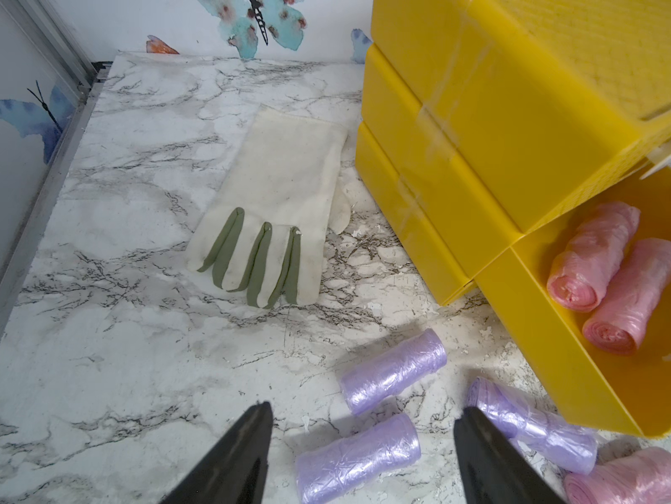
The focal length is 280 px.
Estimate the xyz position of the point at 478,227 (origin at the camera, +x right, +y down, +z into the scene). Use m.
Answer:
(0.107, -0.017, 0.202)

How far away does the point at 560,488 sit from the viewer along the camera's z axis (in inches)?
9.27

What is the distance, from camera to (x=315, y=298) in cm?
30.1

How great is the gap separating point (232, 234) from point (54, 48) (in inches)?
14.83

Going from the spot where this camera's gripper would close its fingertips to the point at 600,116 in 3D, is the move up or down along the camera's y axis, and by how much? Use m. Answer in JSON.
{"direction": "up", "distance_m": 0.108}

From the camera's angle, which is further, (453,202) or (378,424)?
(378,424)

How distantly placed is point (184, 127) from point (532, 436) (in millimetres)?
515

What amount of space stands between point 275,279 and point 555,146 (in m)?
0.255

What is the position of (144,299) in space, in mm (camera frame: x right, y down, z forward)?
(-192, 46, 305)

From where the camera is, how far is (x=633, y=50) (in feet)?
0.440

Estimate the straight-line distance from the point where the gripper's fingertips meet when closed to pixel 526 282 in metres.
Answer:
0.157

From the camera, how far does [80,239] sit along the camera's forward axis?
0.333m

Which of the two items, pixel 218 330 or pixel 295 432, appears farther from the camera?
pixel 218 330

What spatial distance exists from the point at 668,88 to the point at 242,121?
0.421 m

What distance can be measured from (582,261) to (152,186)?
45.1 centimetres

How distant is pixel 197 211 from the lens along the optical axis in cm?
35.0

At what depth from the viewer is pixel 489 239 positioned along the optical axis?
19.6 cm

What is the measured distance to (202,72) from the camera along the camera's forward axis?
1.491ft

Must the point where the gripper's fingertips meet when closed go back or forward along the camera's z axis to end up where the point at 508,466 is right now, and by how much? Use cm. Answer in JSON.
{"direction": "back", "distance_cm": 3.4}

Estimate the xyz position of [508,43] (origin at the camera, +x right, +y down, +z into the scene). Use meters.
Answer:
(0.088, -0.099, 0.137)

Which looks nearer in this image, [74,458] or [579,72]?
[579,72]

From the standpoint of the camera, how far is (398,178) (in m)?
0.278

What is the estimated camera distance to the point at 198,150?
389 mm

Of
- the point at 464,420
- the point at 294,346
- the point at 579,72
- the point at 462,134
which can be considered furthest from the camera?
the point at 294,346

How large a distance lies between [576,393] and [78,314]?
435mm

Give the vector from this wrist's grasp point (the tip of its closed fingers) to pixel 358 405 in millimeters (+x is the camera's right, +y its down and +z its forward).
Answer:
(12, 72, 145)

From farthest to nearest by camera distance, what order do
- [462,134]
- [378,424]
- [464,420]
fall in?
1. [378,424]
2. [462,134]
3. [464,420]
